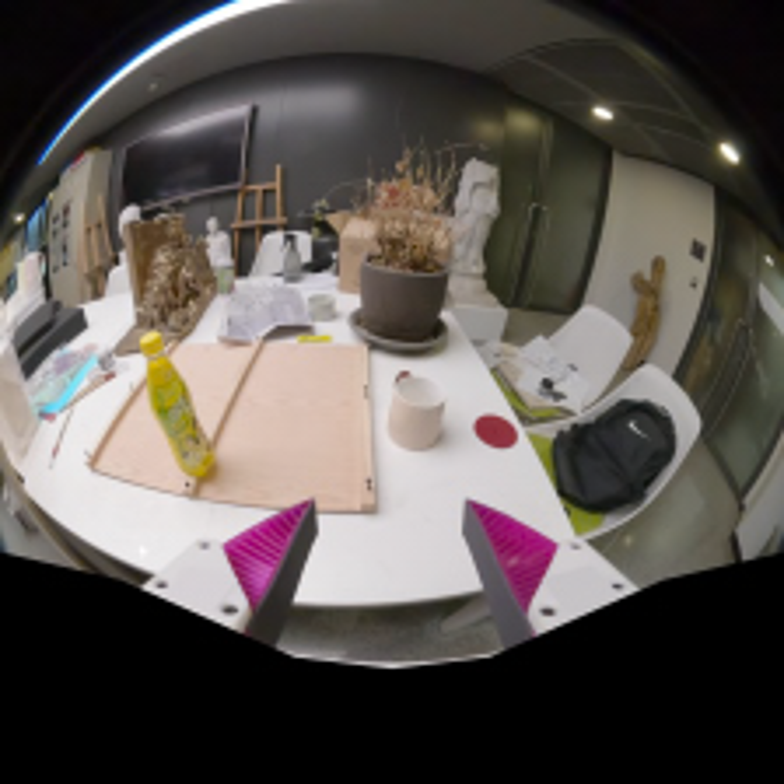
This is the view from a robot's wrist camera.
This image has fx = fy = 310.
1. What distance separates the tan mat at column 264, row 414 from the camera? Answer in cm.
That's 53.6 centimetres.
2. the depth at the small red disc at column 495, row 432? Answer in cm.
Somewhere near 56.9 centimetres.
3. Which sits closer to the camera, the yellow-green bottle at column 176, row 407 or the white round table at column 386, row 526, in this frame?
The yellow-green bottle sits closer.
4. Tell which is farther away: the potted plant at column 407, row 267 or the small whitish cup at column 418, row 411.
The potted plant, I'd say.
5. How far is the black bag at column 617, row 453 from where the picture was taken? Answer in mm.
Estimated at 731 millimetres.
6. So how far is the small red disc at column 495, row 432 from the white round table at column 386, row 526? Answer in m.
roughly 0.292 metres
